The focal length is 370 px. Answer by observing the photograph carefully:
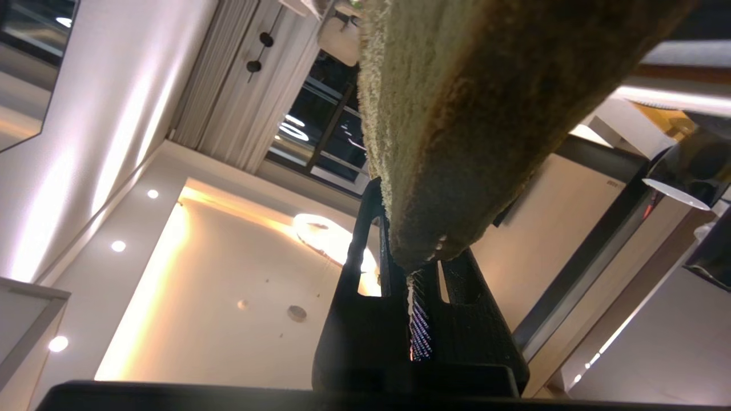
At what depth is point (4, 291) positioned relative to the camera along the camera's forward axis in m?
0.580

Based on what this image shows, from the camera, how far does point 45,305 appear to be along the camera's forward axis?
0.595m

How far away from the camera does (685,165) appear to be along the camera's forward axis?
0.516 m

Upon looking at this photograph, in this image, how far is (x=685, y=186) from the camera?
0.511m

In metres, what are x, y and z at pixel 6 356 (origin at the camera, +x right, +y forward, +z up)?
(-0.509, 0.513, -0.211)

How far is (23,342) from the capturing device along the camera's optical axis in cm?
53.6

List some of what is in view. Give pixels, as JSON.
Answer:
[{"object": "bread", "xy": [456, 103]}]

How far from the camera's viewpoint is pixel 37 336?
0.552m

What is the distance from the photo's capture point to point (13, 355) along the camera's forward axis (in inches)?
20.39

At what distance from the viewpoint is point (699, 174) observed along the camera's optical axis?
1.659ft
